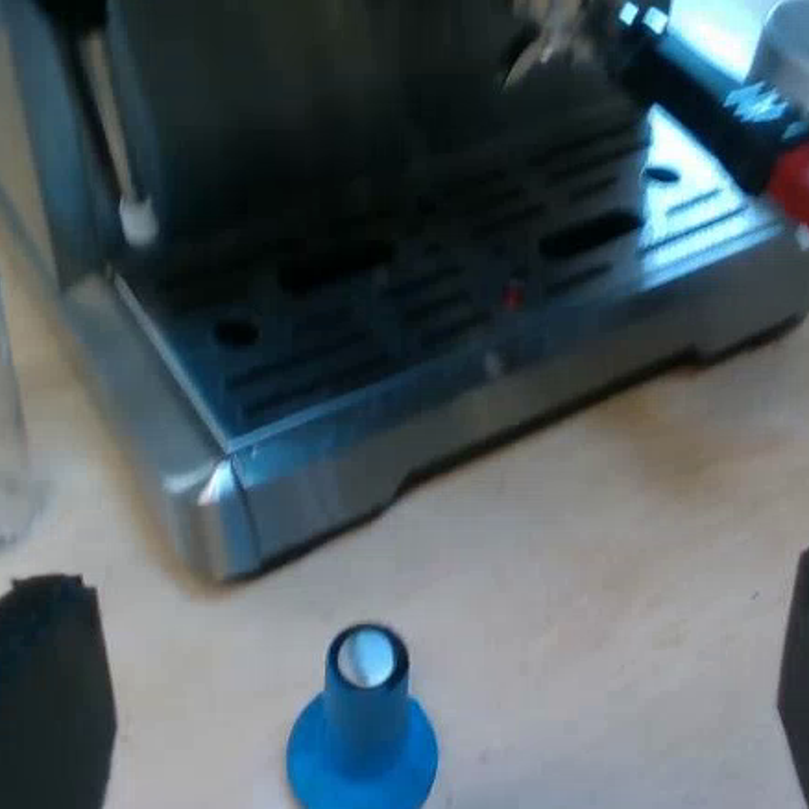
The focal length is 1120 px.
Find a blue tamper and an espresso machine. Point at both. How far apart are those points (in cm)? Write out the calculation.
Blue tamper: pixel (361, 752), depth ≈ 34.8 cm
Espresso machine: pixel (353, 198), depth ≈ 50.5 cm
Gap in the image plane ≈ 20.0 cm
Depth gap = 50.5 - 34.8 = 15.7 cm
Straight-line distance = √(gap in the image plane² + depth gap²) = √(20.0² + 15.7²) = 25.4 cm
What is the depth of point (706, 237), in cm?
50.1
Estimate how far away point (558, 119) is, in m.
0.553
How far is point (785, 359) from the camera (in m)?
0.535
